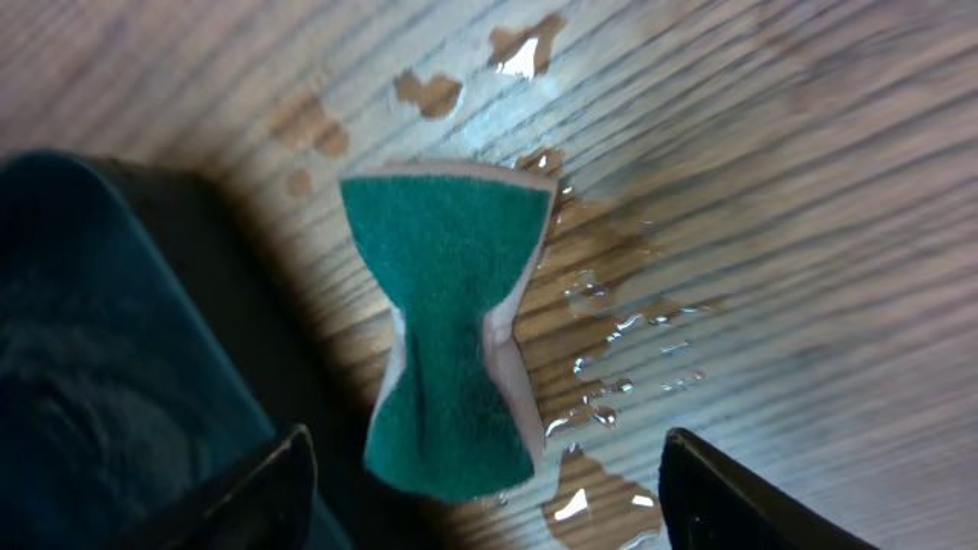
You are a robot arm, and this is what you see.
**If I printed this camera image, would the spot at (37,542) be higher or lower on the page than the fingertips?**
The spot at (37,542) is lower in the camera image.

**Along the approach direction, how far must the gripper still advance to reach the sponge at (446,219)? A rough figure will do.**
Roughly 5 cm ahead of the tips.

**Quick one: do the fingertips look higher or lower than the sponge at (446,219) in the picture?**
The fingertips are lower in the picture.

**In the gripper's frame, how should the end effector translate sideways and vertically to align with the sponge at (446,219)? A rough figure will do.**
The gripper should go 1 cm to the left and 3 cm up.

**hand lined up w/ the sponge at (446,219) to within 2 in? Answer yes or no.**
yes

